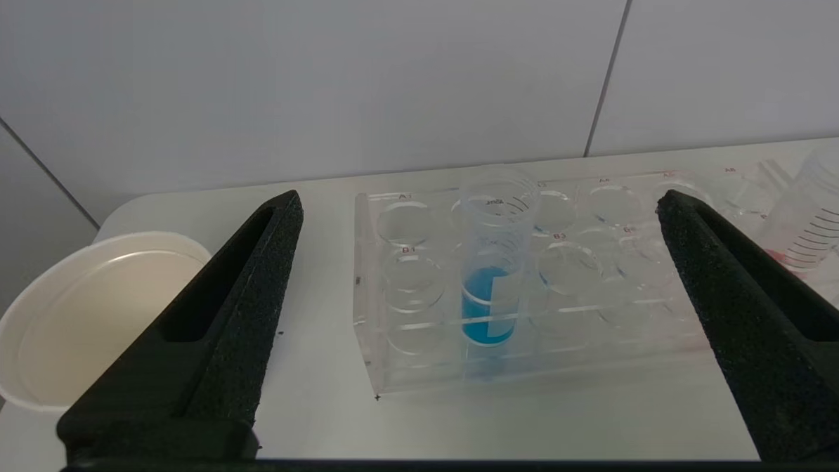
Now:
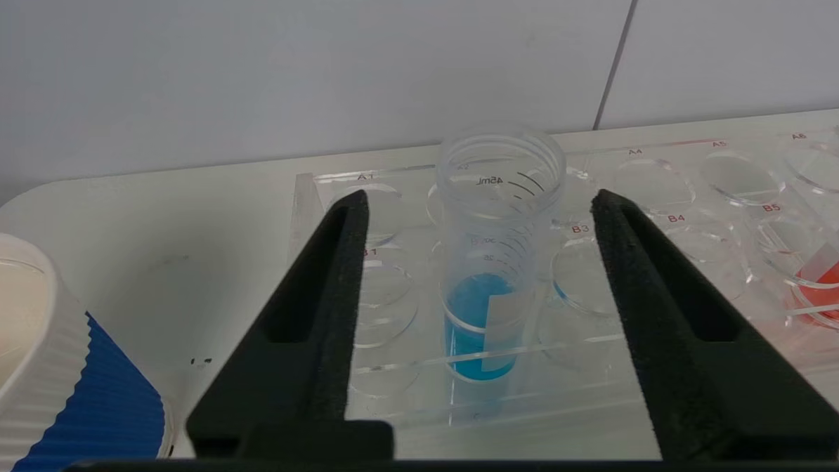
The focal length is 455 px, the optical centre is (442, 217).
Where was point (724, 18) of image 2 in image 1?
[688, 70]
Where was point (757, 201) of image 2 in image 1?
hidden
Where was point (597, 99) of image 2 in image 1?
[587, 132]
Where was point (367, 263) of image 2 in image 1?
[406, 257]
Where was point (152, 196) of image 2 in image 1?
[228, 207]
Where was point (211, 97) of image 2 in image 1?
[279, 130]
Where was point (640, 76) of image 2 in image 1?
[621, 115]
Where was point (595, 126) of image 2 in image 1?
[586, 154]
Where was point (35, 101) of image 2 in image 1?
[148, 133]
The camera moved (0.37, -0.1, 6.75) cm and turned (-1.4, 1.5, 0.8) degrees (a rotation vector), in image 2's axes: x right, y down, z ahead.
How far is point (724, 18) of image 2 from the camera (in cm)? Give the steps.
Match in image 1: (688, 70)
Lens distortion: small
Without the rotation = (688, 70) rotated by (1.4, -1.5, -0.8) degrees = (673, 56)
Disparity in x = 673 − 724 = -51 px
Pixels from centre = 673 − 442 = 231 px
Depth = (focal length × move right − pixels from centre × move ahead) / disparity = (455 × 0.37 − 231 × 6.75) / (-51) = (168.35 − 1559.25) / (-51) = -1390.9 / (-51) = 27.3 cm
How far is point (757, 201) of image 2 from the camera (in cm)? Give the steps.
Match in image 1: hidden, so can't triangulate
Depth ≈ 17.7 cm
